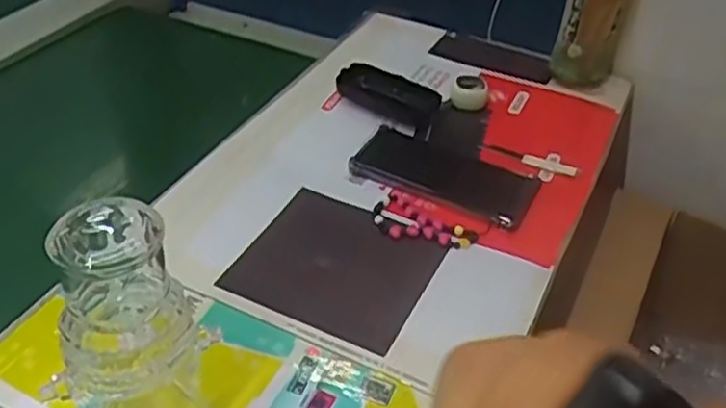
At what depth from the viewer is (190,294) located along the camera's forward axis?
55.9 centimetres

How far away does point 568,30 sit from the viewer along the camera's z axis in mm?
784

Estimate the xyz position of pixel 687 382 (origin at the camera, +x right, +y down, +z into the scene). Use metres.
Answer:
(0.402, 0.222, 0.905)

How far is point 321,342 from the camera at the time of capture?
0.53 meters

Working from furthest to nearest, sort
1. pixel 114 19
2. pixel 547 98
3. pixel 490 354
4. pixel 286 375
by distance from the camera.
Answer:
1. pixel 114 19
2. pixel 547 98
3. pixel 286 375
4. pixel 490 354

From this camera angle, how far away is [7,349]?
0.51 m

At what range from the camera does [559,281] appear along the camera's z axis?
0.95 m

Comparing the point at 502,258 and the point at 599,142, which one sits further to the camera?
the point at 599,142

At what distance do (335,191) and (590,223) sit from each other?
1.228 feet

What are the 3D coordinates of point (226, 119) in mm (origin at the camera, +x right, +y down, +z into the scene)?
(-149, -92, 798)

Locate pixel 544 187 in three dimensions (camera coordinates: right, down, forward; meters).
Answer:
(0.171, -0.016, 0.685)

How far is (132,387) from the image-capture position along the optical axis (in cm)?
39.3

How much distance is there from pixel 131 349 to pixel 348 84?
0.45 meters

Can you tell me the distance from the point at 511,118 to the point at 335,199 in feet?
0.76

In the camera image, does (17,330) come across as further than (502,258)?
No

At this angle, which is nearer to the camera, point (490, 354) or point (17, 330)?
point (490, 354)

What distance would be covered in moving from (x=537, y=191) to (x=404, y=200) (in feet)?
0.44

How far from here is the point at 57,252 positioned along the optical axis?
34.9 centimetres

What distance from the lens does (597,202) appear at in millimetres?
863

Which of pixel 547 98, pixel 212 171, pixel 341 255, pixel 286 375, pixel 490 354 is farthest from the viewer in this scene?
pixel 547 98

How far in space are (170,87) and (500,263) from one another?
432 millimetres

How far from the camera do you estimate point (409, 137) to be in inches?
28.71

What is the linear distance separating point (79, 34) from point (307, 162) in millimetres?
329
